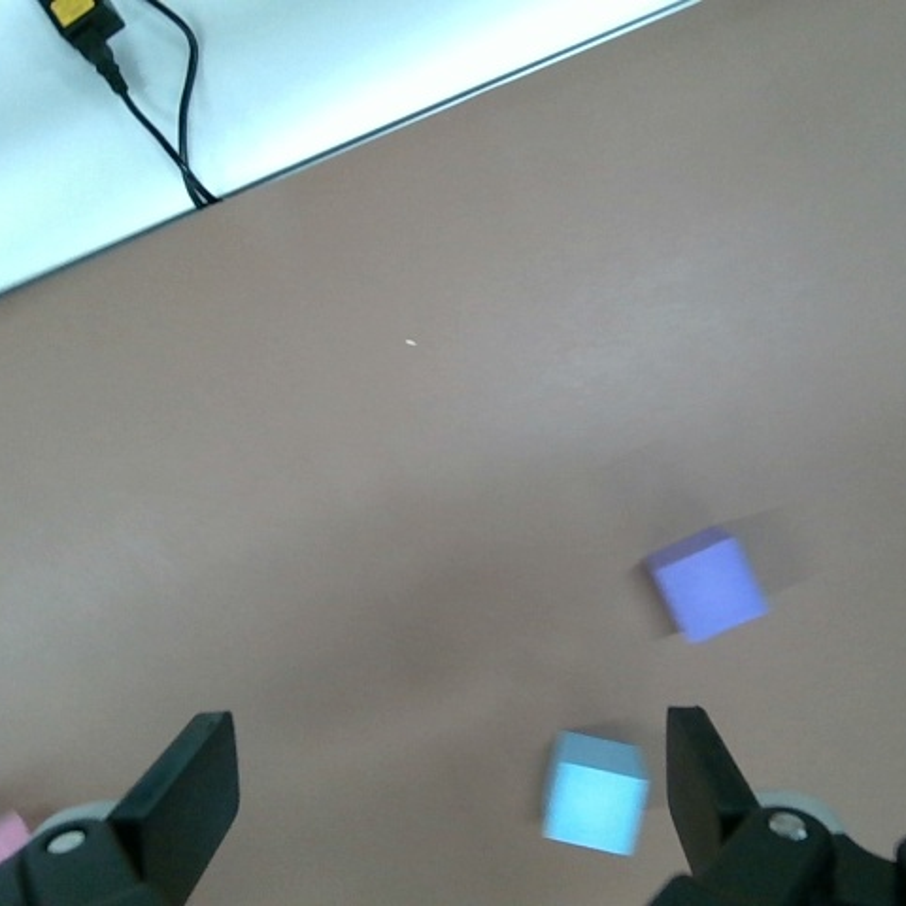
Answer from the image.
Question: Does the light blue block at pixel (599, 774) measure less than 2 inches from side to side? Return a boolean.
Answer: false

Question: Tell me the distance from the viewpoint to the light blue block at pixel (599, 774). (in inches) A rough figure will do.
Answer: 21 inches

